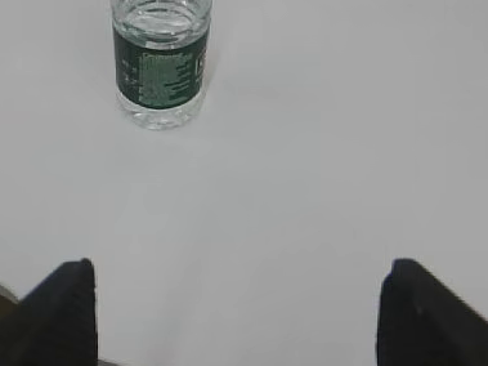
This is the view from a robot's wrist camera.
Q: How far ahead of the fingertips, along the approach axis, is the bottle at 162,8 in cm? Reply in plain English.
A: 26.0 cm more.
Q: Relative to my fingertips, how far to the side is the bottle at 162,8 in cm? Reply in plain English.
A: Maybe 3.6 cm left.
